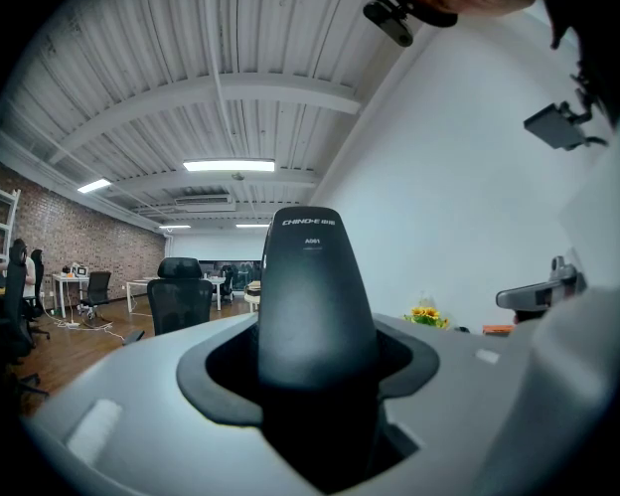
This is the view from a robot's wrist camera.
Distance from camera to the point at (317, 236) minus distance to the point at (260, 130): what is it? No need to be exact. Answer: -5 feet
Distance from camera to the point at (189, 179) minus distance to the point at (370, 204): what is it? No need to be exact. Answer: 3 feet
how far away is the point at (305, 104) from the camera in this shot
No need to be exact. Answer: 4 feet
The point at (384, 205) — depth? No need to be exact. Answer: 4 feet
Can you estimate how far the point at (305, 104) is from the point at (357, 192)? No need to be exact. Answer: 4 feet
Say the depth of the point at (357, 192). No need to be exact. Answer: 5 feet
